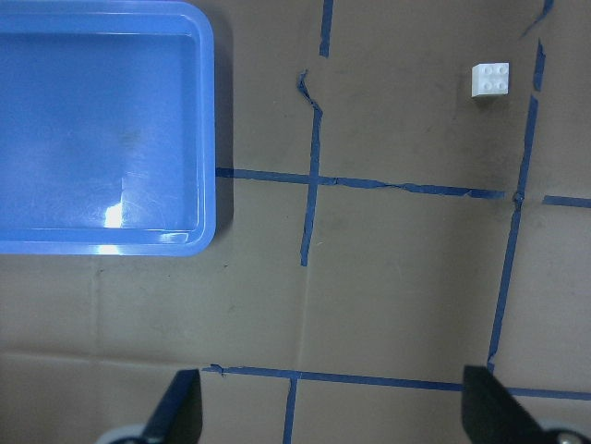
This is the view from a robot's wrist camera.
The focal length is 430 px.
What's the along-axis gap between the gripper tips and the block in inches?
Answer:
Approximately 12.3 in.
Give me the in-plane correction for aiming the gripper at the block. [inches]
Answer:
Needs 7.4 in to the right and 7.0 in up to point at the block.
